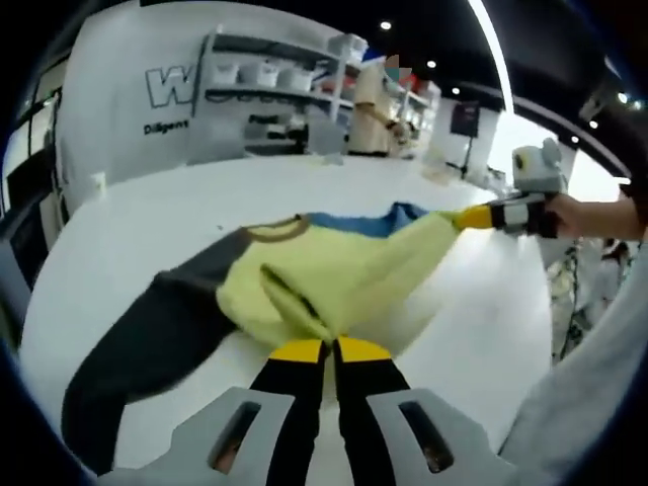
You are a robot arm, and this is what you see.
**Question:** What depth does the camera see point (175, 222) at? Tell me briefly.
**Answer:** Maybe 358 mm.

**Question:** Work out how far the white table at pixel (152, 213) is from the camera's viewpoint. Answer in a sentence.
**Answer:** The camera is 374 mm from the white table at pixel (152, 213).

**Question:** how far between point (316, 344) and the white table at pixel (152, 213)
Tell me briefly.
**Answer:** Around 502 mm, point to point.

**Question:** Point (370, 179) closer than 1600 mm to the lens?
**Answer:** Yes

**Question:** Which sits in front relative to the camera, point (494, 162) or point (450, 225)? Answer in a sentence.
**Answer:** Point (450, 225) sits closer.

